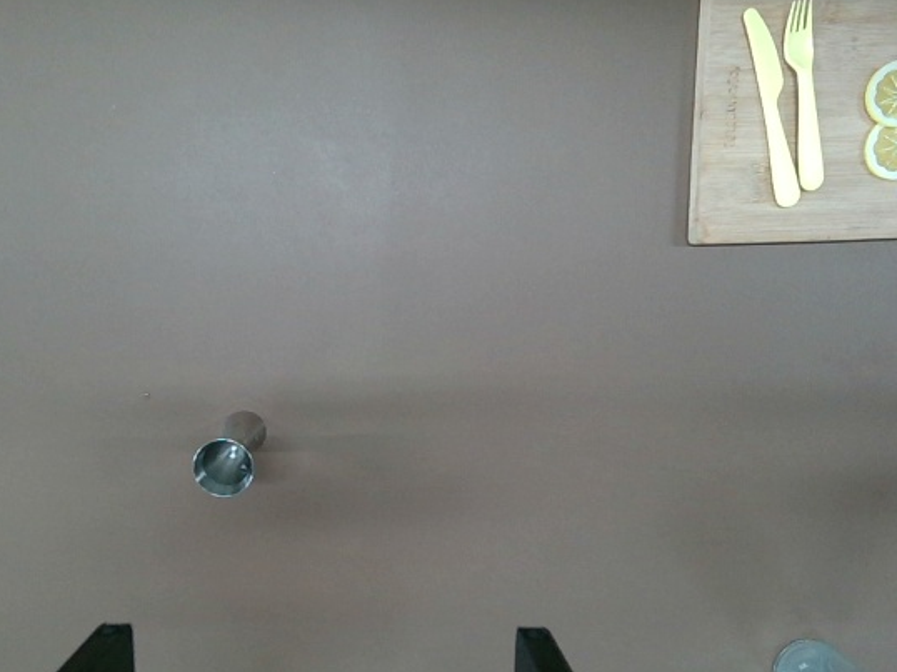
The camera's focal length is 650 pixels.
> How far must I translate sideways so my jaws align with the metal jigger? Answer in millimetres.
Left by 116 millimeters
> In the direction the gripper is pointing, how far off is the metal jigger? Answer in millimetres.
383 millimeters
